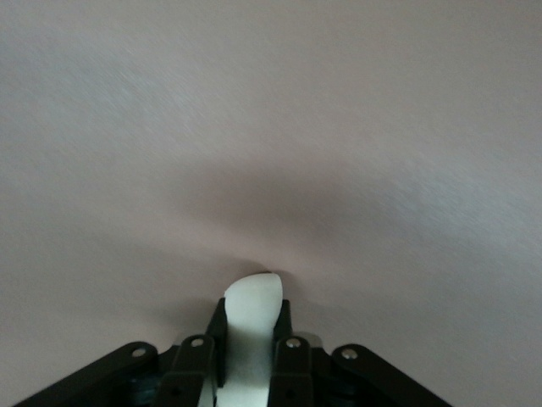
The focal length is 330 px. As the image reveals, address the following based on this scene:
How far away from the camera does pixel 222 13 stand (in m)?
0.143

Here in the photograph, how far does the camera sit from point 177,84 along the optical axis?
5.78 inches

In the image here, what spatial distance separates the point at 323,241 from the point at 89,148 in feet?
0.386

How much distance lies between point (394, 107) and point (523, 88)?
6.3cm

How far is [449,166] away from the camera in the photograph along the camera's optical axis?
159 millimetres

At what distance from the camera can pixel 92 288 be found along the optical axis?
160 mm

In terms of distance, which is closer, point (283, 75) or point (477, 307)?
point (283, 75)

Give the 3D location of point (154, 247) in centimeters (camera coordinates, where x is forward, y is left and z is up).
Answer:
(15.8, 5.7, -1.9)

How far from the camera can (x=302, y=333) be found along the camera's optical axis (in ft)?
0.523

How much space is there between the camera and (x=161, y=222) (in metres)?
0.156

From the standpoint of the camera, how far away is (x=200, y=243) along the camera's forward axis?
15.9cm

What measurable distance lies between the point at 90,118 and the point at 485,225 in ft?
0.647

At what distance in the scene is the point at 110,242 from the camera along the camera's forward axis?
0.156 metres

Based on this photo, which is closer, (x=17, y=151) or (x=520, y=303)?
(x=17, y=151)

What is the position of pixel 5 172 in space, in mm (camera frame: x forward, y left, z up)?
(149, 123, 16)

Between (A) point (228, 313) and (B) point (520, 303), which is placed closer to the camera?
(A) point (228, 313)

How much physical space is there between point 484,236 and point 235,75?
0.480 feet

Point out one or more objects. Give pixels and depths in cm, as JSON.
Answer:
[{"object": "pale bun", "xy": [251, 322], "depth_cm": 13.5}]
